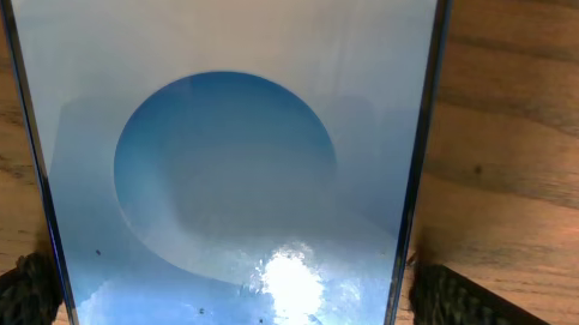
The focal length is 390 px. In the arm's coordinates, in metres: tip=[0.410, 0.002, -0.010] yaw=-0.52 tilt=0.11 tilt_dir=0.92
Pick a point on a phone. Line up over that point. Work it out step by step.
Phone: at (227, 54)
Spot straight below the gripper: (230, 287)
Gap right in the image: about 0.000 m
Gap up in the image: about 0.056 m
Image right, in the arm's axes = (cos(yaw), sin(yaw)) = (cos(-0.52), sin(-0.52)) = (0.868, -0.497)
Image up, in the arm's axes = (-sin(yaw), cos(yaw)) = (0.497, 0.868)
Move = gap right * image right + gap up * image up = 0.000 * (0.868, -0.497) + 0.056 * (0.497, 0.868) = (0.028, 0.049) m
New position = tip + move = (0.410, 0.002) + (0.028, 0.049) = (0.438, 0.051) m
Length of the move = sqrt(0.028^2 + 0.049^2) = 0.056 m
Lined up already (within 0.02 m)? 0.056 >= 0.02, so no
